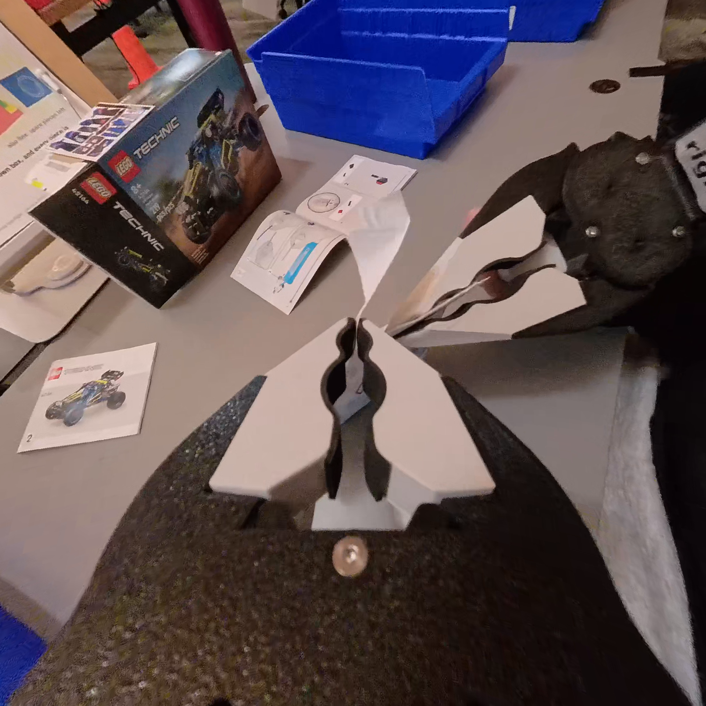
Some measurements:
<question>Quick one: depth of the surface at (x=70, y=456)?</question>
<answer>around 29.3 cm</answer>
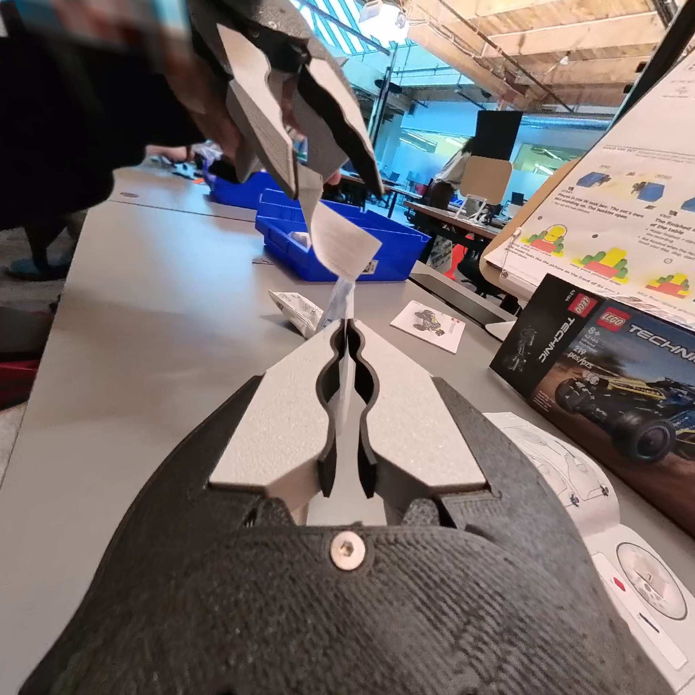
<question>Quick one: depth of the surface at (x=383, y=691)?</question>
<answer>around 3.7 cm</answer>
